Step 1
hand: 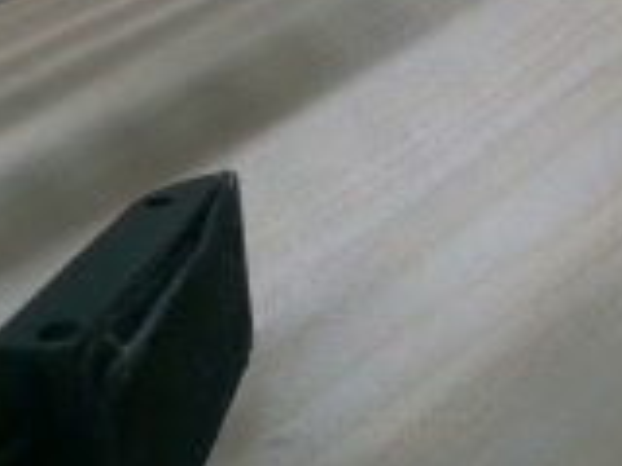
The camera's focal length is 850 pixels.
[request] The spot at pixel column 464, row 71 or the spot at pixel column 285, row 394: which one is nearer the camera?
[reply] The spot at pixel column 285, row 394.
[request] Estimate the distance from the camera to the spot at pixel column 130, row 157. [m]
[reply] 0.132 m.
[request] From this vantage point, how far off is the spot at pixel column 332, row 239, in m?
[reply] 0.127 m.
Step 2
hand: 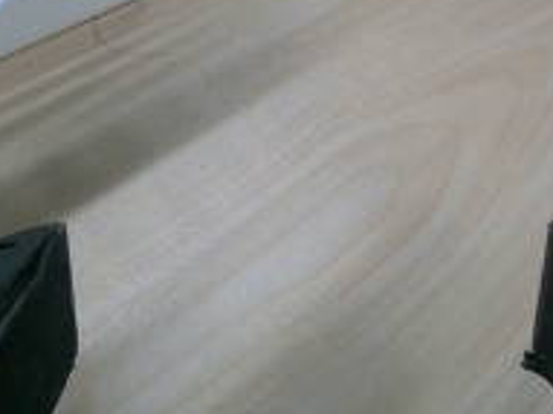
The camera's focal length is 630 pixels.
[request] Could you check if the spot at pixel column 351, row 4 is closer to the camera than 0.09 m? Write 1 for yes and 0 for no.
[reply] 0
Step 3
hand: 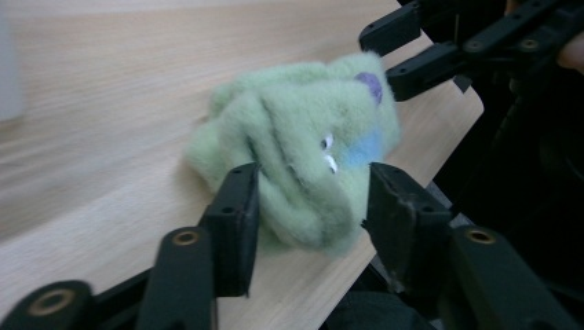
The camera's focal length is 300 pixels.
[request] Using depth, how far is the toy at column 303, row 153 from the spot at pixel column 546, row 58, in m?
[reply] 0.133 m.
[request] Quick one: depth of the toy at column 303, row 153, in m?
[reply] 0.117 m.
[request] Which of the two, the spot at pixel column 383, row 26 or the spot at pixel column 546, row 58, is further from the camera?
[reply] The spot at pixel column 383, row 26.
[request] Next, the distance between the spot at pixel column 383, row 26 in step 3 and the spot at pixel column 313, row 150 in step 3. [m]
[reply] 0.116 m.
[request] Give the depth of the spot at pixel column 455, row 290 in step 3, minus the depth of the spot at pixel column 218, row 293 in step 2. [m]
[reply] -0.061 m.
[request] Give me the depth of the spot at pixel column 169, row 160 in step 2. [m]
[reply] 0.139 m.
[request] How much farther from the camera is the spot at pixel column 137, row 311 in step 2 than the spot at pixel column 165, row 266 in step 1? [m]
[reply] 0.042 m.
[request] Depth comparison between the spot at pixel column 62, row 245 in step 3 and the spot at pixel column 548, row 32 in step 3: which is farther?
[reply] The spot at pixel column 548, row 32 in step 3.
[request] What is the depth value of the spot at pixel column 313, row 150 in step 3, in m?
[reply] 0.118 m.
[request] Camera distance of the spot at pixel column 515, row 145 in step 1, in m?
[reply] 0.133 m.
